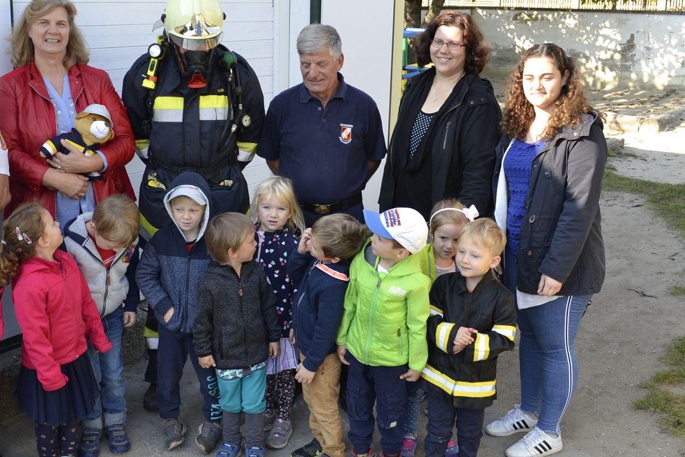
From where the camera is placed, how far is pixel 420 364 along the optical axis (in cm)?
356

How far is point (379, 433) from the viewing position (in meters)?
4.22

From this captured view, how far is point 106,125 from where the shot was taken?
12.4 feet

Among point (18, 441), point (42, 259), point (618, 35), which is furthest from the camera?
point (618, 35)

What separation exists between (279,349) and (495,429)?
1181mm

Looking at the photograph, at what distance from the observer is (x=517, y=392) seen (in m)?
4.79

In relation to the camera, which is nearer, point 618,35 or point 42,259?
point 42,259

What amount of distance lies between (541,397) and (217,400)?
156 cm

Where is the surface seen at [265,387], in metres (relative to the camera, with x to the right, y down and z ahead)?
(-0.36, 0.74, 3.96)

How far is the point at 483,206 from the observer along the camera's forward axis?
159 inches

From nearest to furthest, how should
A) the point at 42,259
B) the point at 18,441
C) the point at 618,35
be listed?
the point at 42,259, the point at 18,441, the point at 618,35

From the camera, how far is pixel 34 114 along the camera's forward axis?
383 cm

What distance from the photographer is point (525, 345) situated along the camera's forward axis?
420 centimetres

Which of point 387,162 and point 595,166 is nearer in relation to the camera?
point 595,166

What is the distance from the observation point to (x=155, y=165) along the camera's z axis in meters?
4.02

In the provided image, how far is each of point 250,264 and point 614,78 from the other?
48.1ft

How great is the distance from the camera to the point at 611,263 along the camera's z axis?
7.10 meters

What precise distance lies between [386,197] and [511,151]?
0.70 m

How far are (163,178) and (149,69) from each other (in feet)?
1.70

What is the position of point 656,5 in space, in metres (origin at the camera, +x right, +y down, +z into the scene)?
(6.72, -4.79, 18.55)

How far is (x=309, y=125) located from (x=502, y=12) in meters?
14.4
